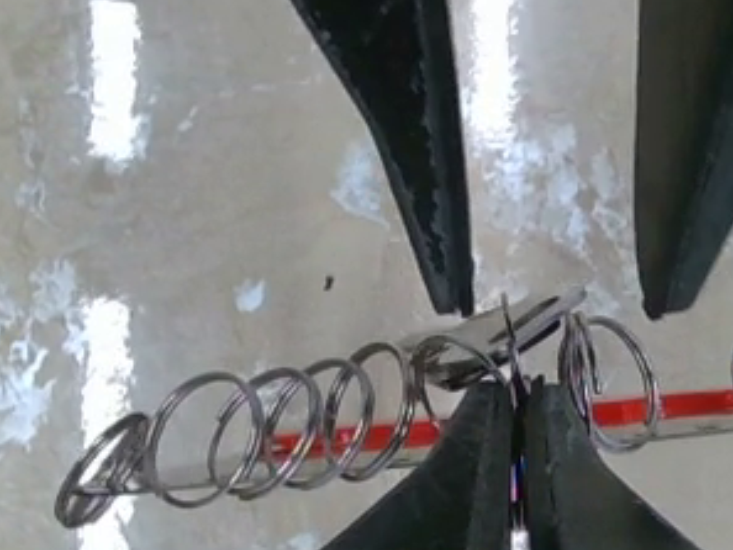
Find the distance between the red tag at <694, 403> and the camera. Tell me briefly.
=> 30.2 centimetres from the camera.
Which is the closer of the two, the point at <95, 346> or the point at <699, 220>? Tell me briefly.
=> It looks like the point at <699, 220> is nearer.
How far is it from the red tag at <694, 403> over to the point at <665, 149>? Tell me briefly.
=> The distance is about 21.7 centimetres.
For the point at <480, 279> and the point at <665, 149>, which is farther from the camera? Tell me briefly.
=> It would be the point at <480, 279>.
